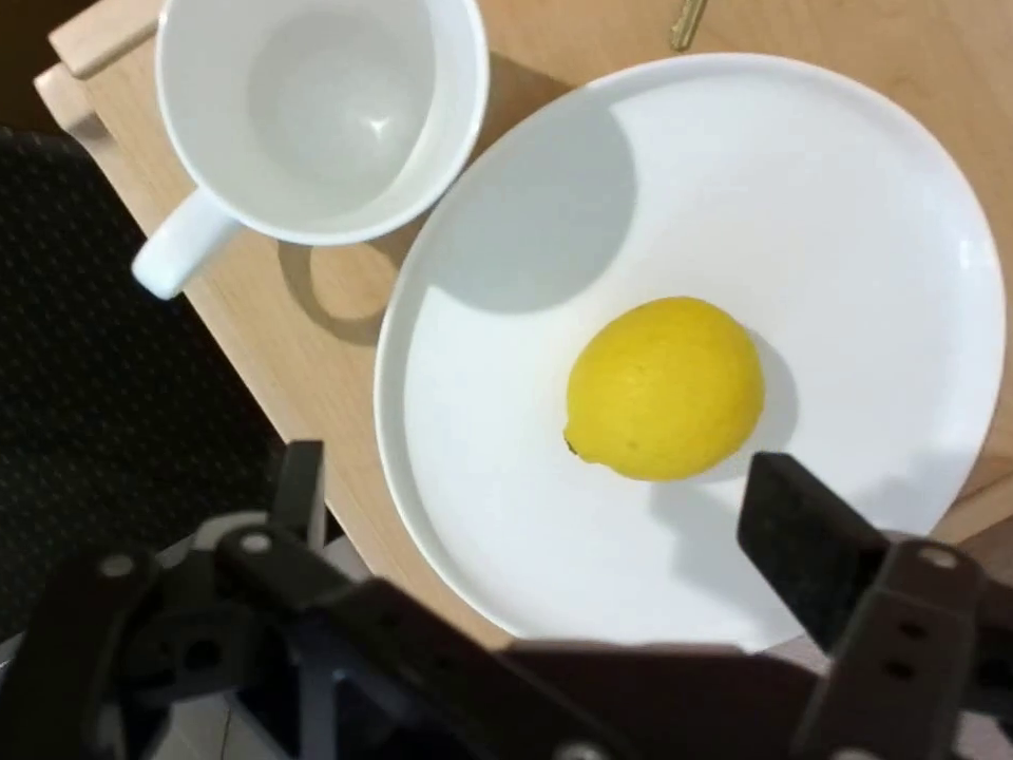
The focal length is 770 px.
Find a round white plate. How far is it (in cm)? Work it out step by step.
Pixel: (864, 264)
Opposite edges: (381, 331), (1002, 366)
Size in pixels = sqrt((1002 - 381)**2 + (366 - 331)**2) = 622 px
True size ~ 25.7 cm
Depth = focal length * true size / size in pixels = 770 * 25.7 / 622 = 31.8 cm
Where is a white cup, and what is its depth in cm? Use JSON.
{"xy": [326, 138], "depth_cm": 30.3}
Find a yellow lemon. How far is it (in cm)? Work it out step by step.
Pixel: (663, 392)
Opposite edges: (567, 382), (764, 396)
Size in pixels = sqrt((764 - 567)**2 + (396 - 382)**2) = 197 px
True size ~ 7.0 cm
Depth = focal length * true size / size in pixels = 770 * 7.0 / 197 = 27.4 cm
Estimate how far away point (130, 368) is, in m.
1.070
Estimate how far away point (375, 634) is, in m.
0.088
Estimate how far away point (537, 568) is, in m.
0.353
